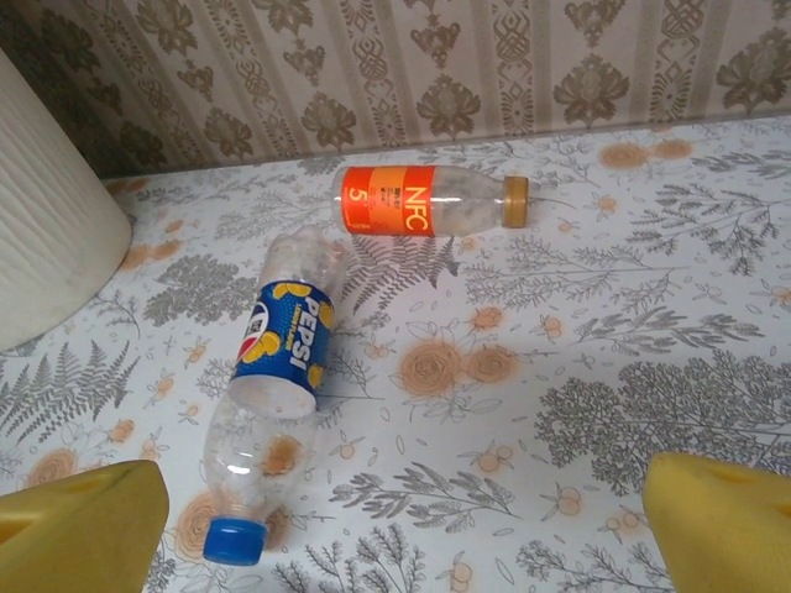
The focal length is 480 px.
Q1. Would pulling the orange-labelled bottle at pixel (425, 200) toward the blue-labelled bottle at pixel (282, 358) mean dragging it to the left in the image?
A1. yes

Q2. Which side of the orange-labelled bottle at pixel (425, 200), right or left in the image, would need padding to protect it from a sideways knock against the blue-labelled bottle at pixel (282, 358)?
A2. left

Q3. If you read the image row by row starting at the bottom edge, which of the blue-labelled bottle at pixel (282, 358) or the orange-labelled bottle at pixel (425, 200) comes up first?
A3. the blue-labelled bottle

